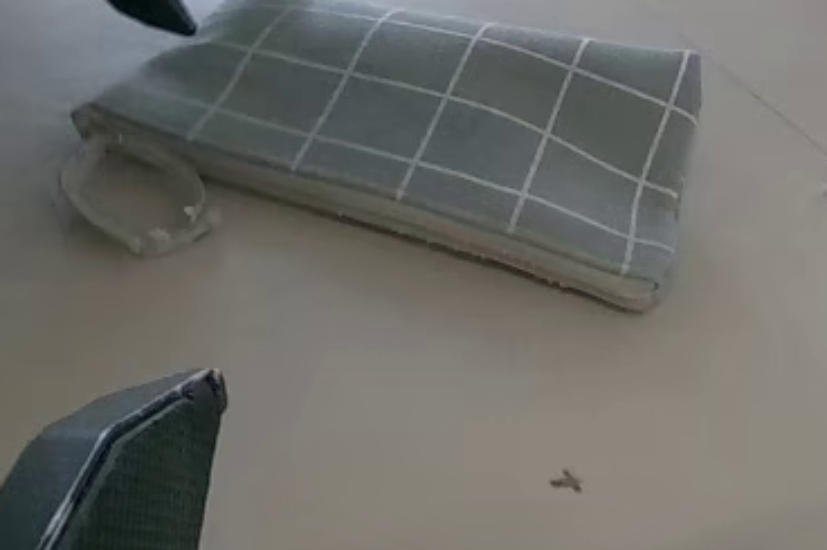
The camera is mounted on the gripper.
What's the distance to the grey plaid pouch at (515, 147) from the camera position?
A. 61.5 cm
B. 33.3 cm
B.
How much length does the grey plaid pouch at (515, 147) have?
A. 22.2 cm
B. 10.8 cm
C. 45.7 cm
A.
